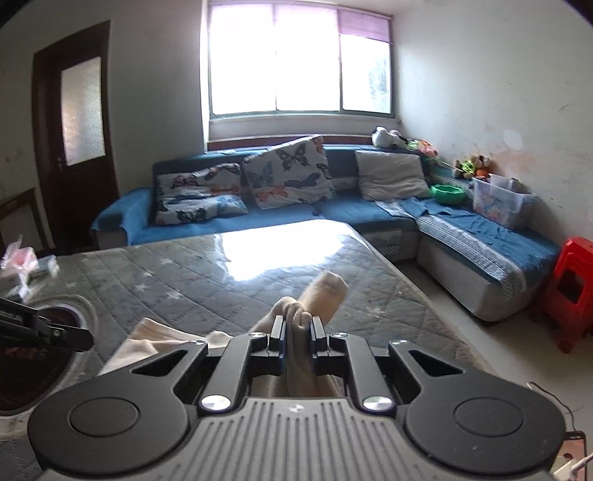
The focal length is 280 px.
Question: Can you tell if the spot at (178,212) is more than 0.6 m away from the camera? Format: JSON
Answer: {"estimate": true}

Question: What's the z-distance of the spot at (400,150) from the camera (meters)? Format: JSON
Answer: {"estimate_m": 2.17}

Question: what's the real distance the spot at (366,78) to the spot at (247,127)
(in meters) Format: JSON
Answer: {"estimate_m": 1.50}

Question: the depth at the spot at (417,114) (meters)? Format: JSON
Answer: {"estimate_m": 2.40}

